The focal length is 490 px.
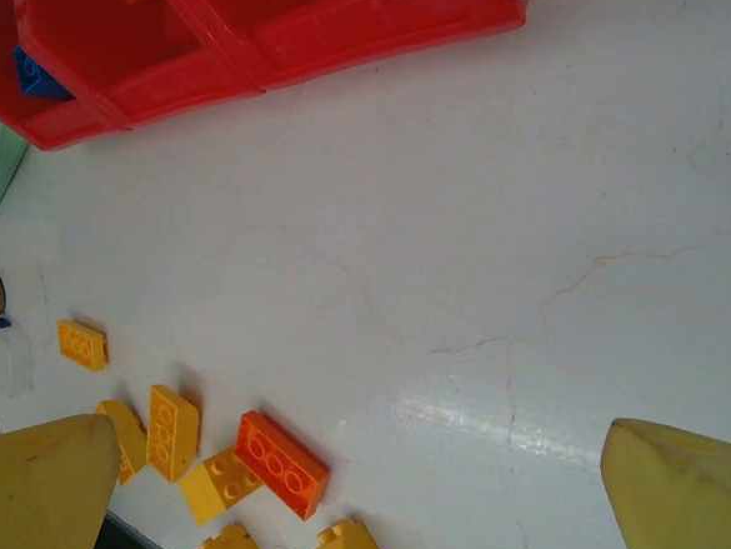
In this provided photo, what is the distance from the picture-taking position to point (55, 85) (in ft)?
1.078

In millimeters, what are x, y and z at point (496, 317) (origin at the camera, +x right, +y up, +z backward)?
(55, -18, -207)

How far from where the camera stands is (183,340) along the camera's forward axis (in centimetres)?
34.3

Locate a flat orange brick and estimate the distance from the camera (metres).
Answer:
(283, 463), 0.282 metres

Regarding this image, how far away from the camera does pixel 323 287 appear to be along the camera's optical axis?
26.0 centimetres

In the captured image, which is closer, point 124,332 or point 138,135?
point 138,135

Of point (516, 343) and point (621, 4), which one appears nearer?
point (621, 4)

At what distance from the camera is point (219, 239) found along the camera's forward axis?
0.304 m

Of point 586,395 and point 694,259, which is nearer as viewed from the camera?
point 694,259

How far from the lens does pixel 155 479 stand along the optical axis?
395 millimetres

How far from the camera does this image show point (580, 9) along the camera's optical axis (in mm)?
172

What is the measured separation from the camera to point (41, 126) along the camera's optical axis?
0.332 meters

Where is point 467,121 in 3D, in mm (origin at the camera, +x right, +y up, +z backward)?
(42, 63, -201)

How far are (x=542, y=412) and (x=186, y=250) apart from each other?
0.785 ft

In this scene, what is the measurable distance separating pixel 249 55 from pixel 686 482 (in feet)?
0.674

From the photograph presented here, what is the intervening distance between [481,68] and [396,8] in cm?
4.5

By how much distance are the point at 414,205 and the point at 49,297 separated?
1.351 ft

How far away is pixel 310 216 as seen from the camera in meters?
0.258
